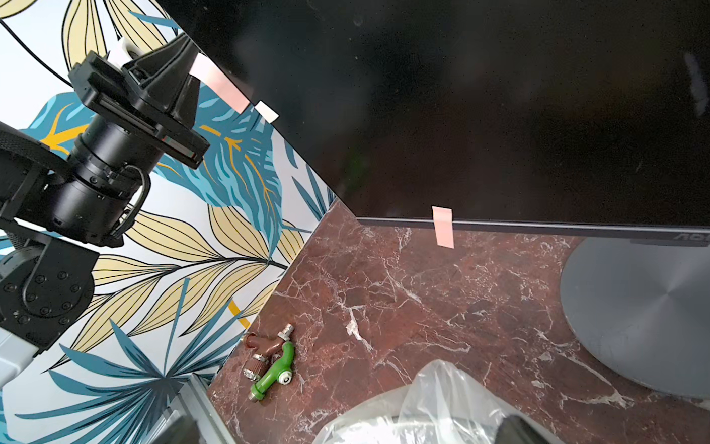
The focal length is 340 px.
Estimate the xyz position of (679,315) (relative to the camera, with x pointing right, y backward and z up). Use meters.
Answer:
(0.337, -0.358, -0.092)

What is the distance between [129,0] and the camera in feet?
1.65

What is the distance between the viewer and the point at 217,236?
2.200 ft

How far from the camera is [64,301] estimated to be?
0.27 m

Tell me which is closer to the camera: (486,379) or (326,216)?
(486,379)

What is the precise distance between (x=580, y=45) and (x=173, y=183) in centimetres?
60.3

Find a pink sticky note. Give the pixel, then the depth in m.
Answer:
(219, 84), 0.309 m

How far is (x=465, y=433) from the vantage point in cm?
16.7

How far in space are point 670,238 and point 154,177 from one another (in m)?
0.66

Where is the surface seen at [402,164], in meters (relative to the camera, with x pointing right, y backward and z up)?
(0.042, -0.308, 0.047)

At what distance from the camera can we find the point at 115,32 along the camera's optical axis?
19.63 inches

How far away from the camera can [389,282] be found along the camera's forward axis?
582 mm

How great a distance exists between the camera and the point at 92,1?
475mm

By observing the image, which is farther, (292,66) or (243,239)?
(243,239)

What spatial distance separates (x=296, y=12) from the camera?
21.6 cm

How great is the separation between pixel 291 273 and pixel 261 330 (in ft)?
0.41

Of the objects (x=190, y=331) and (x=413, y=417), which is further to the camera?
(x=190, y=331)

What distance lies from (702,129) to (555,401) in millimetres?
305
